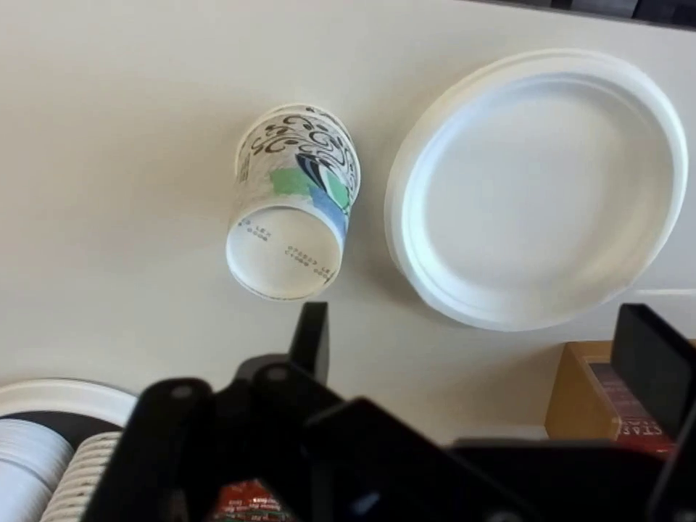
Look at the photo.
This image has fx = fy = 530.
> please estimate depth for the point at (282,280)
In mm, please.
about 294 mm
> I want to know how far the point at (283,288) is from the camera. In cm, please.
about 29.7 cm
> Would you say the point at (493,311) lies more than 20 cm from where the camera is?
yes
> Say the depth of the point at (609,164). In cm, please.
about 39.3 cm
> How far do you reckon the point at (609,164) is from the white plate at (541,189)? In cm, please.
about 5.2 cm
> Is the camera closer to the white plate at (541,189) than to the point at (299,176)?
no
